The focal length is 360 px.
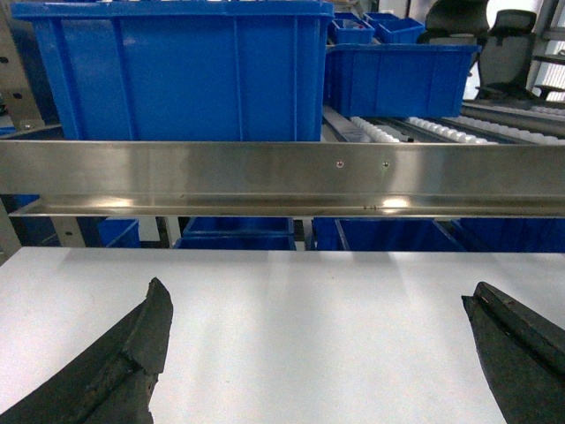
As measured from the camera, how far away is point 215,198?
474 mm

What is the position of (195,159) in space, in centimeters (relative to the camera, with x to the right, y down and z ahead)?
(-11.7, -7.3, 43.9)

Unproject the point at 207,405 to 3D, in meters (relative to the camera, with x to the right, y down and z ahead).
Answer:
(-0.079, 0.178, 0.338)

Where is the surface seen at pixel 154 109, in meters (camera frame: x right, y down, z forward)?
(-0.166, -0.132, 0.432)

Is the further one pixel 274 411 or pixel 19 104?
pixel 19 104

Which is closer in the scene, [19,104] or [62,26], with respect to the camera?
[62,26]

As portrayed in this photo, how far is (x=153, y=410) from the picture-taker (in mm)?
332

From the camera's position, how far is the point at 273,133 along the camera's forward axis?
17.47 inches

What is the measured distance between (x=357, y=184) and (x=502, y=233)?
2.229 ft

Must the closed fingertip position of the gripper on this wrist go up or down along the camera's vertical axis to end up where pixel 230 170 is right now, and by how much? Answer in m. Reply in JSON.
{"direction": "up", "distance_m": 0.083}

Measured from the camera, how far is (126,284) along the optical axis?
0.48 m

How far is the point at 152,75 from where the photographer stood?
1.364ft

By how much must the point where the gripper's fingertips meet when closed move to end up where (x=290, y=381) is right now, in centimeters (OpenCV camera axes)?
(-0.9, 14.3, 26.1)

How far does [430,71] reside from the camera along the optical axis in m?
0.89

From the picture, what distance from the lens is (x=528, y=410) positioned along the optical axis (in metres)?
0.08

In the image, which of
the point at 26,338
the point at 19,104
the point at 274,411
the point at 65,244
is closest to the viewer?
the point at 274,411

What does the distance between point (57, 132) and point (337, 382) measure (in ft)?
1.71

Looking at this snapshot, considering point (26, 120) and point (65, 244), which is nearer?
point (26, 120)

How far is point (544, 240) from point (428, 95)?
453 mm

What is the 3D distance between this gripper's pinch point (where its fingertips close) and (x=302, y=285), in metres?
0.39

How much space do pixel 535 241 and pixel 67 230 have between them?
1.02 m

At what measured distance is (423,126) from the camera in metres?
0.84

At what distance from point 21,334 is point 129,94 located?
1.004 feet

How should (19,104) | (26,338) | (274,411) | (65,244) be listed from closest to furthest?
1. (274,411)
2. (26,338)
3. (19,104)
4. (65,244)

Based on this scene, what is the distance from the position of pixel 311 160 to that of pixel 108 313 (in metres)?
0.31

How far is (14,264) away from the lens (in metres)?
0.52

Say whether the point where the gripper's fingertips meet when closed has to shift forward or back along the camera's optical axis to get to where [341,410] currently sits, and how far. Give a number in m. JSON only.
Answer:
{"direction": "forward", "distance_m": 0.236}
